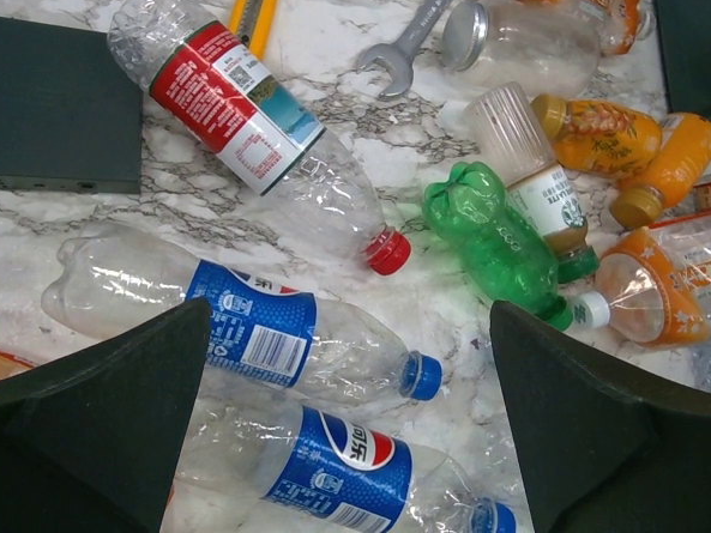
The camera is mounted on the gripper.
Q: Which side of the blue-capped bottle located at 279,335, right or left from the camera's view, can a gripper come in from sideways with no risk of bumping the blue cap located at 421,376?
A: left
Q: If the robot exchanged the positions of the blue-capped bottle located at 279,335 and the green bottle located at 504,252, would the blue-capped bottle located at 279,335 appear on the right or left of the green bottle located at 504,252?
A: right
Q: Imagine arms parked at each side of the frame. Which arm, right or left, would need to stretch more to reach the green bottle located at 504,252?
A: left
